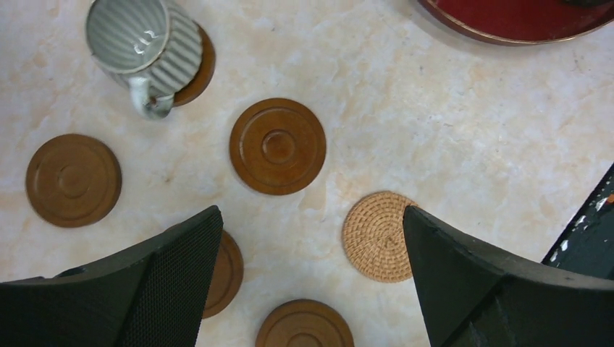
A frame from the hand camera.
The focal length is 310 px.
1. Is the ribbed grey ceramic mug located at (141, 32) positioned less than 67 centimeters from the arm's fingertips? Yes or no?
Yes.
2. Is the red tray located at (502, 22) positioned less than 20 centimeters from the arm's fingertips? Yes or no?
No.
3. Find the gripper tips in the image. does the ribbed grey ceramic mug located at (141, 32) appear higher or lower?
Higher.
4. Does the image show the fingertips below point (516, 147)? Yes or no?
Yes.
